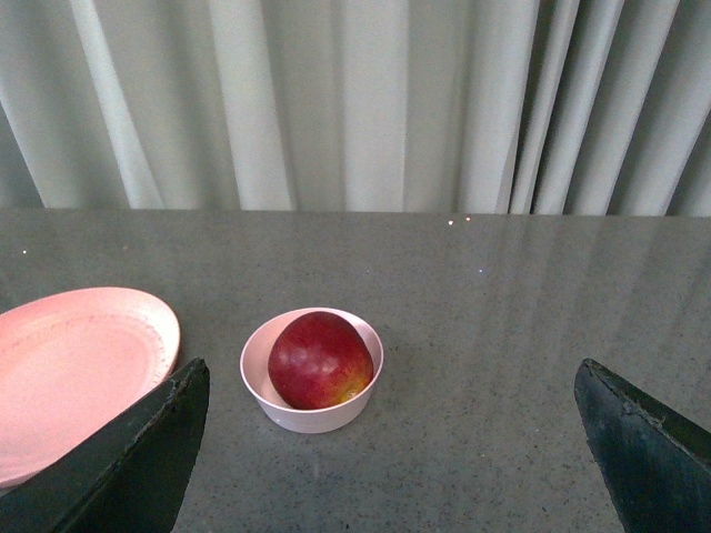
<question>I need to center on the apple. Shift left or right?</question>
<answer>Left</answer>
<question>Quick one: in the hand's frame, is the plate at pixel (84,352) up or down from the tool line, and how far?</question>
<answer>22.4 centimetres down</answer>
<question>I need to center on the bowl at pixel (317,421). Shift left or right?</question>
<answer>Left</answer>
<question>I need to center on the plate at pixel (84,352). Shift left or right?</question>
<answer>Left</answer>
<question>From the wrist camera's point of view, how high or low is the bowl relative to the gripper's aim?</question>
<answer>20.9 centimetres down</answer>
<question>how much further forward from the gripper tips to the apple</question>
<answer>18.6 centimetres</answer>
